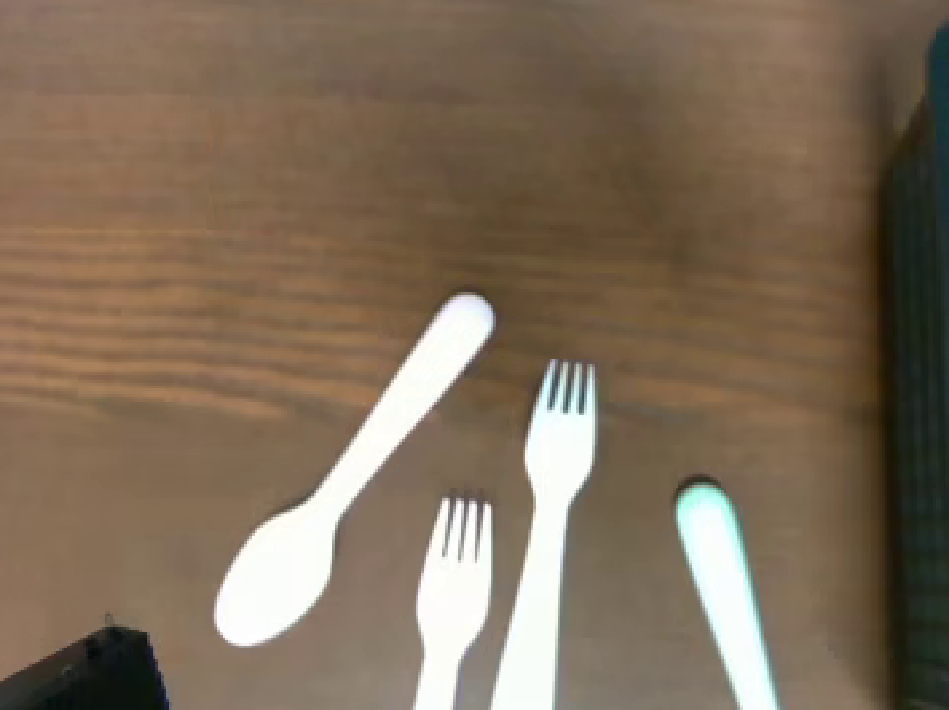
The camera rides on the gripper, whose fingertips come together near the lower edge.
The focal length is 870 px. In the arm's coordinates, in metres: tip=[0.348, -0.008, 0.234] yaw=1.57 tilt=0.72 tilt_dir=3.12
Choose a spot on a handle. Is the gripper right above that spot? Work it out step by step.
Handle: at (462, 325)
Where the gripper would land: (536, 626)
Offset right in the image ≈ -0.032 m
Offset up in the image ≈ 0.117 m
Image right, in the arm's axes = (cos(yaw), sin(yaw)) = (cos(1.57), sin(1.57)) = (0.001, 1.000)
Image up, in the arm's axes = (-sin(yaw), cos(yaw)) = (-1.000, 0.001)
Move = offset right × image right + offset up × image up = -0.032 × (0.001, 1.000) + 0.117 × (-1.000, 0.001) = (-0.117, -0.032) m
Target = tip + move = (0.348, -0.008) + (-0.117, -0.032) = (0.231, -0.040) m
Distance to move = √((-0.117)² + (-0.032)²) = 0.121 m
Lined up (within 0.02 m)? 0.121 ≥ 0.02, so no
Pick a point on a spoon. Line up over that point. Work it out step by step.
Spoon: at (277, 572)
Where the gripper would land: (536, 626)
Offset right in the image ≈ -0.099 m
Offset up in the image ≈ 0.019 m
Image right, in the arm's axes = (cos(yaw), sin(yaw)) = (cos(1.57), sin(1.57)) = (0.001, 1.000)
Image up, in the arm's axes = (-sin(yaw), cos(yaw)) = (-1.000, 0.001)
Move = offset right × image right + offset up × image up = -0.099 × (0.001, 1.000) + 0.019 × (-1.000, 0.001) = (-0.019, -0.099) m
Target = tip + move = (0.348, -0.008) + (-0.019, -0.099) = (0.329, -0.107) m
Distance to move = √((-0.019)² + (-0.099)²) = 0.101 m
Lined up before moving (within 0.02 m)? 0.101 ≥ 0.02, so no
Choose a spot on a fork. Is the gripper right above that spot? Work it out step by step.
Fork: at (564, 419)
Where the gripper would land: (536, 626)
Offset right in the image ≈ 0.010 m
Offset up in the image ≈ 0.078 m
Image right, in the arm's axes = (cos(yaw), sin(yaw)) = (cos(1.57), sin(1.57)) = (0.001, 1.000)
Image up, in the arm's axes = (-sin(yaw), cos(yaw)) = (-1.000, 0.001)
Move = offset right × image right + offset up × image up = 0.010 × (0.001, 1.000) + 0.078 × (-1.000, 0.001) = (-0.078, 0.010) m
Target = tip + move = (0.348, -0.008) + (-0.078, 0.010) = (0.270, 0.002) m
Distance to move = √((-0.078)² + 0.010²) = 0.079 m
Lined up (within 0.02 m)? 0.079 ≥ 0.02, so no
